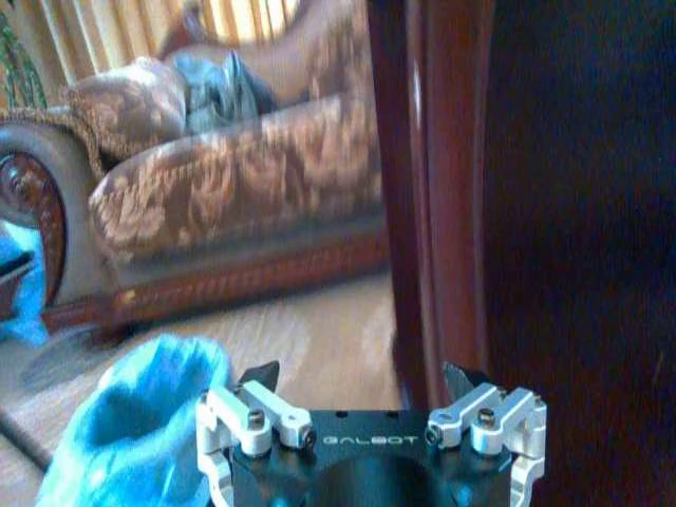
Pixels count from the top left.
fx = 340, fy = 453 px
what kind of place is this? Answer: looks like a home living room
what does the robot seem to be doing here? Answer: unclear, gripper looks empty, maybe moving through the room
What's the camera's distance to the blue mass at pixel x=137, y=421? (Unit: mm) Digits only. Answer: 571
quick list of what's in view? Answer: ornate sofa, cushion, bluish-grey cloth, blue plastic bag, dark wood furniture, curtain, gripper
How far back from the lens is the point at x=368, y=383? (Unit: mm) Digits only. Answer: 863
